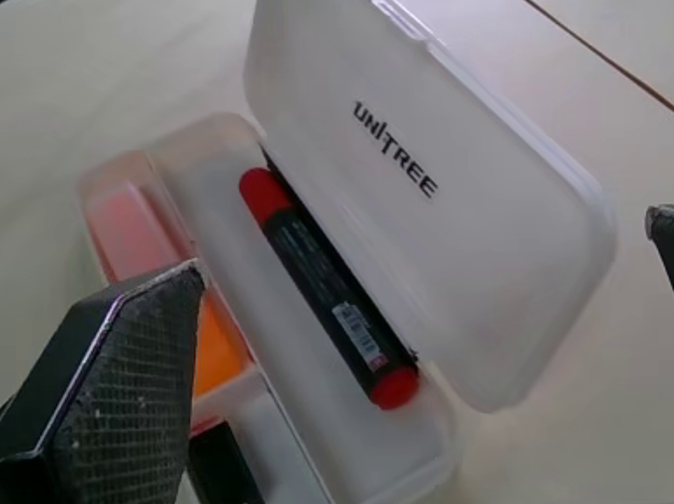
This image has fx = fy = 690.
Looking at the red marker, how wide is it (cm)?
Roughly 1.9cm.
